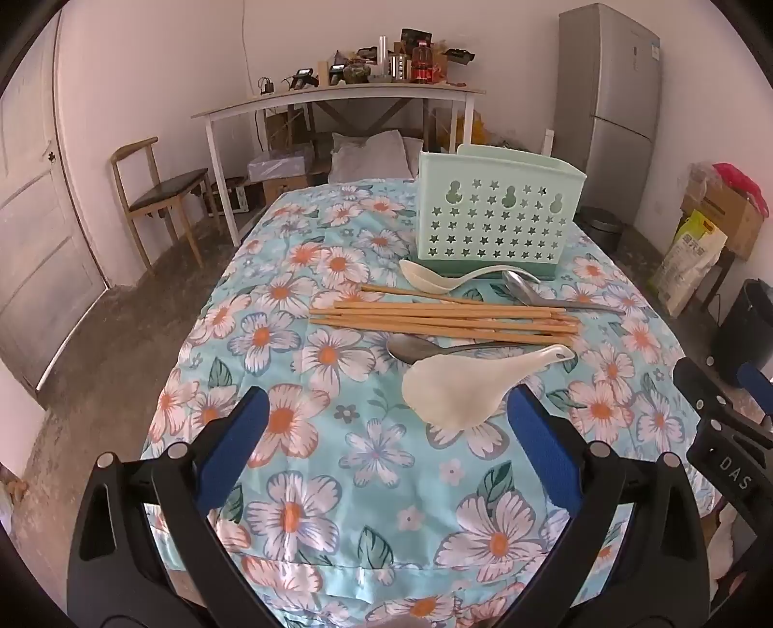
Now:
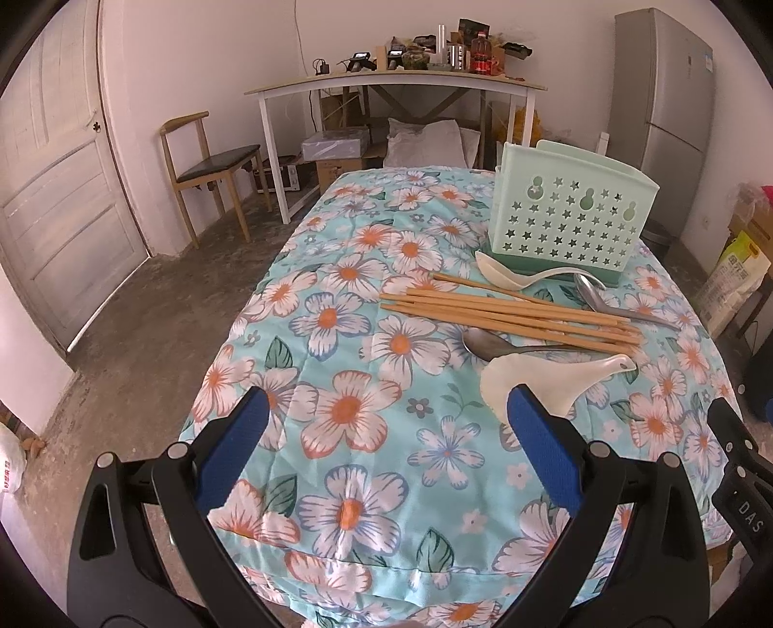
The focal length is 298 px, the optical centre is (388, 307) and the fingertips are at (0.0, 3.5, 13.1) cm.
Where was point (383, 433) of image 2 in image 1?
[315, 439]
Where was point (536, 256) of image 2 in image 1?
[464, 258]
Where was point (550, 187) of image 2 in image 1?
[469, 189]
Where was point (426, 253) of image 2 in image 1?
[353, 266]
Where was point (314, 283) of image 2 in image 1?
[249, 304]
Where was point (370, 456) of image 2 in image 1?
[304, 462]
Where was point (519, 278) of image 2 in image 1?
[446, 282]
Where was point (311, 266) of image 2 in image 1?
[247, 289]
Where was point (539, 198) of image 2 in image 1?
[459, 201]
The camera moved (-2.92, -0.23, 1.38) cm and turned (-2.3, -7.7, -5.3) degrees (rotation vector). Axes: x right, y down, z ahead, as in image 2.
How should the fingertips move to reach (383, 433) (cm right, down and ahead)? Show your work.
Match in image 1: (315, 439)
Lens distortion: too large to triangulate
Depth by eye ≈ 17.9 cm
Right of the camera ≈ -0.3 cm
Down from the camera ≈ 8.1 cm
From the fingertips = (right, down, depth) - fingertips = (-0.3, 8.1, 17.9) - (0.0, 3.5, 13.1) = (-0.3, 4.6, 4.8) cm
If I closed now, would that point be between the fingertips? no
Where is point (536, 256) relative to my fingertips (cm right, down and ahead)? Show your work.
Match in image 1: (464, 258)
Lens distortion: too large to triangulate
Depth by eye ≈ 29.3 cm
Right of the camera ≈ 16.2 cm
Down from the camera ≈ -5.6 cm
From the fingertips = (right, down, depth) - fingertips = (16.2, -5.6, 29.3) - (0.0, 3.5, 13.1) = (16.2, -9.1, 16.2) cm
If I closed now, would that point be between the fingertips? no
